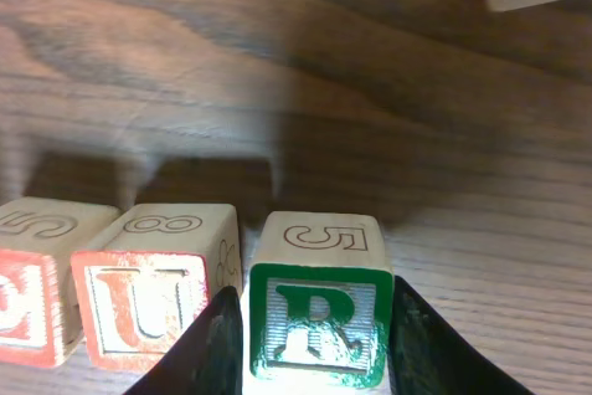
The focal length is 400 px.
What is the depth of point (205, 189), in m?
0.112
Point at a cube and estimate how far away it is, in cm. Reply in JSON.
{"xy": [320, 271], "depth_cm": 8.2}
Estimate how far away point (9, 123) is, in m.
0.110
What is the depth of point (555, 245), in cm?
11.0
